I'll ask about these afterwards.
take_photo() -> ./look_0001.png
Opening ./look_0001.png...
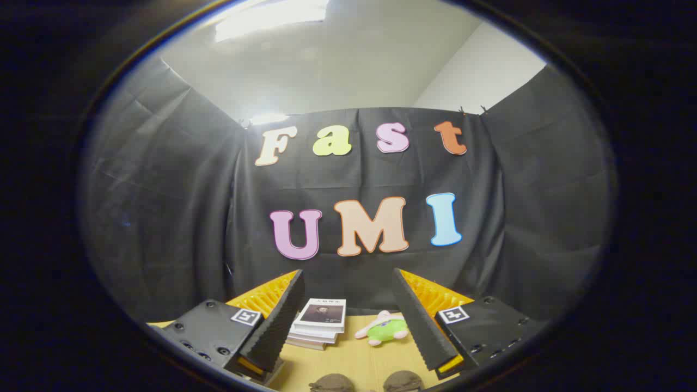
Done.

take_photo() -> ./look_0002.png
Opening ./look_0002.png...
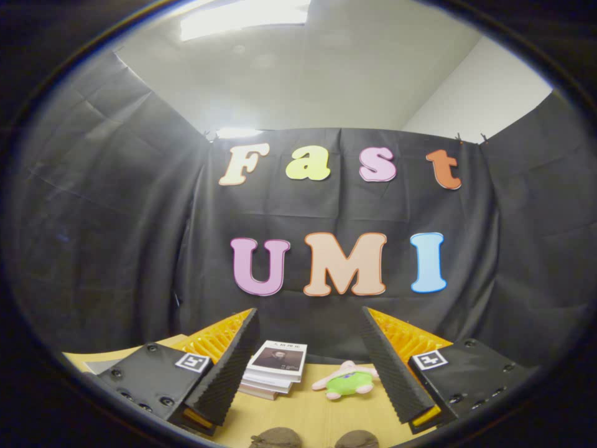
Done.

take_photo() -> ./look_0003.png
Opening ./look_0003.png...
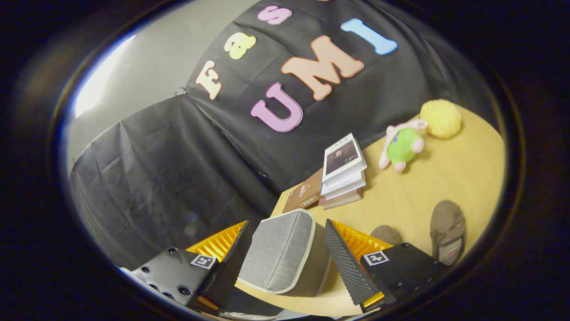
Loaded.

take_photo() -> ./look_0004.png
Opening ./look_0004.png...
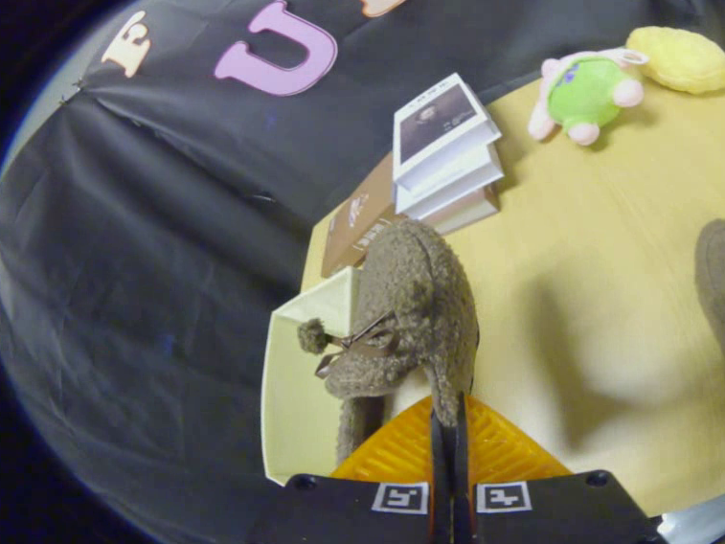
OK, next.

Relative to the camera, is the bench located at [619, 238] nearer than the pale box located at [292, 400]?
Yes.
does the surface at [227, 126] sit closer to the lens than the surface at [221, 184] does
Yes.
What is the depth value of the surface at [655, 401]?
6.4 in from the camera.
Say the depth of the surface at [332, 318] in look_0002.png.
Estimated at 31.1 in.
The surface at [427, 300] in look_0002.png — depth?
Approximately 27.6 in.
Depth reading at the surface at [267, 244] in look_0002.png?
The surface at [267, 244] in look_0002.png sits about 38.3 in away.
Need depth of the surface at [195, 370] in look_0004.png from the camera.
The depth is 28.8 in.
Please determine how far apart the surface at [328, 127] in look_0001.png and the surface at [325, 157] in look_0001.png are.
I'd say 10.9 in.
